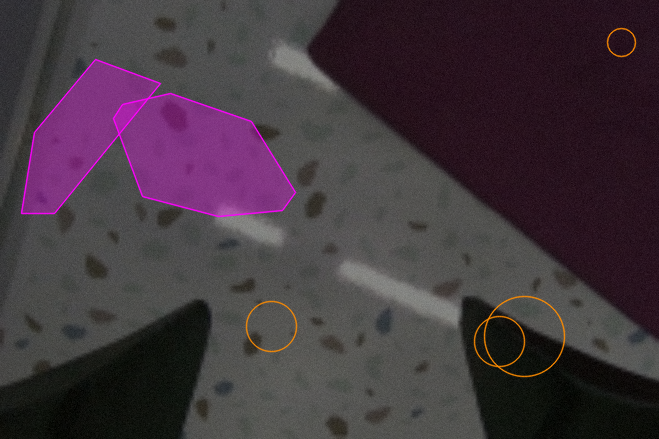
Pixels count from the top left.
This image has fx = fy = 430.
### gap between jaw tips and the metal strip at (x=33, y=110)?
around 11.1 inches

